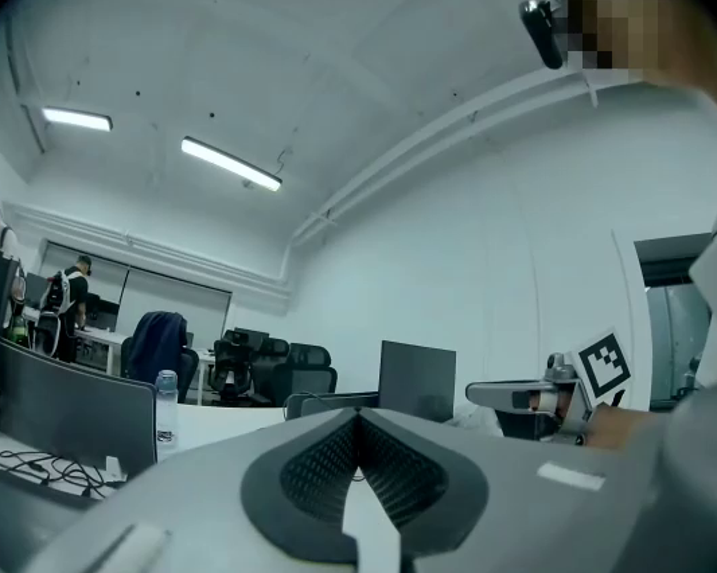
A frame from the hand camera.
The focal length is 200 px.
**From the camera, how far is pixel (302,226) in metres?**
approximately 3.05m

**How far is pixel (183,219) located from pixel (281,401) in metres?**
approximately 3.07m

**Give the 3D distance separating pixel (302,226) and pixel (265,207). Answer in metres.**
approximately 0.80m

**What's the distance between pixel (440,366) and pixel (505,280) in metres?**
approximately 0.73m

**Give the depth of pixel (265,207) relative to the camera. Answer in metres.**
approximately 3.16m

